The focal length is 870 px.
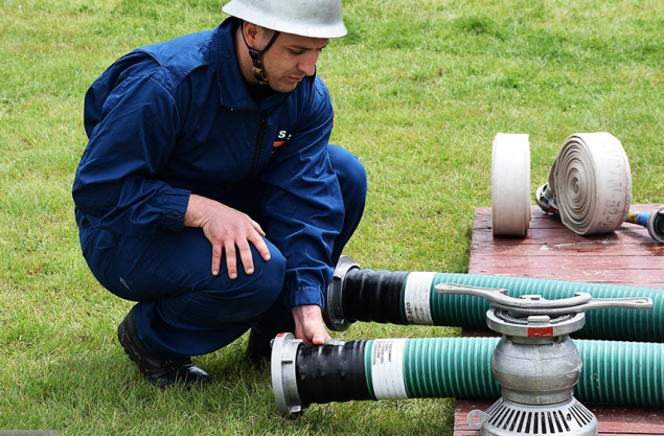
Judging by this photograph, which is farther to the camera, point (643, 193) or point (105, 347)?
point (643, 193)

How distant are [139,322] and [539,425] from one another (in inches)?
55.6

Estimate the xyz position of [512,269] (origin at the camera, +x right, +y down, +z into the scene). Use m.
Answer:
(0.80, 0.23, 3.89)

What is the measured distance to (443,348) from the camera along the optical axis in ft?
9.08

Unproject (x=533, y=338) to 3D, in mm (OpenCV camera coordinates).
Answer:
(556, 331, 2416)

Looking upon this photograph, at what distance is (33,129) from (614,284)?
15.7ft

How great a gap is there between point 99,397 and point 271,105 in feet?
3.89

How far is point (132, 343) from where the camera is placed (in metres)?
3.19

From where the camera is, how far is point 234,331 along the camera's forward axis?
3.08 meters

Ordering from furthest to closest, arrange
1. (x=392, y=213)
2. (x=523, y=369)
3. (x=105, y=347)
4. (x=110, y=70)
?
(x=392, y=213) → (x=105, y=347) → (x=110, y=70) → (x=523, y=369)

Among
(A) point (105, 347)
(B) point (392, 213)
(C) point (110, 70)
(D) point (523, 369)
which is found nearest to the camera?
(D) point (523, 369)

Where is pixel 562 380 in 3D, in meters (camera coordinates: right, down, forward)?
(0.63, 0.45, 2.42)

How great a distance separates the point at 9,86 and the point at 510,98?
4.36 meters

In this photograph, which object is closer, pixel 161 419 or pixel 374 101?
pixel 161 419

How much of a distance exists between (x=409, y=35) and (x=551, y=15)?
64.7 inches

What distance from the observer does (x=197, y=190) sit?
306 cm

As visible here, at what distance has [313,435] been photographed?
280 cm

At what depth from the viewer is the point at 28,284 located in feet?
13.5

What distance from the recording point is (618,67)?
7876 millimetres

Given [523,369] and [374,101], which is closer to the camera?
[523,369]

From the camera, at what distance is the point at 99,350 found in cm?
348

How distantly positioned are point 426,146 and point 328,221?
314 centimetres

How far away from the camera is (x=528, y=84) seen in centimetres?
749
